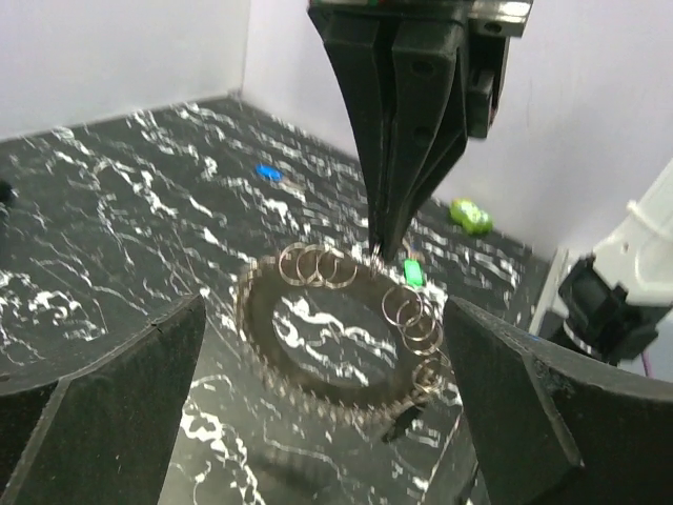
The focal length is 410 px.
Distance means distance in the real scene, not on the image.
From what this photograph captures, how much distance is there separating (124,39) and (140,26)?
0.04 metres

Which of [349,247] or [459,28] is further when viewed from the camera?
[349,247]

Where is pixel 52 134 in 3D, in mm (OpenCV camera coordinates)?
(-424, -187, 624)

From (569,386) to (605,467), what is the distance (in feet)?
0.04

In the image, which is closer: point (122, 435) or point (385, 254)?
point (122, 435)

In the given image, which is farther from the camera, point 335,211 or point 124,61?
point 124,61

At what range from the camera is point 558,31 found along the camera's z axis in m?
0.57

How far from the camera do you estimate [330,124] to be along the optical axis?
0.85 m

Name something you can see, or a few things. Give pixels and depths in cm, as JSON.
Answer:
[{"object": "green key", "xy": [412, 271], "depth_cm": 56.4}, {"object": "blue key", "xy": [270, 172], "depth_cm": 68.8}]

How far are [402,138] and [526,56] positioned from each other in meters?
0.56

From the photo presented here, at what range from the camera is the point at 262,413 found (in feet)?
1.18

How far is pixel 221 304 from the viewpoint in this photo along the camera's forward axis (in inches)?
17.51

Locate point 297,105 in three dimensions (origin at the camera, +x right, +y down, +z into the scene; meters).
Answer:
(-0.067, -0.319, 0.873)

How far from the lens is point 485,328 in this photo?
0.360 ft

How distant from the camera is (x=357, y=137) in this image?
0.623ft

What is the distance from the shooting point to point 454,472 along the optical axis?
365mm

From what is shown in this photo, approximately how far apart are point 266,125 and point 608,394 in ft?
2.74

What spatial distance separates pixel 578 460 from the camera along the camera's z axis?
2.64 inches
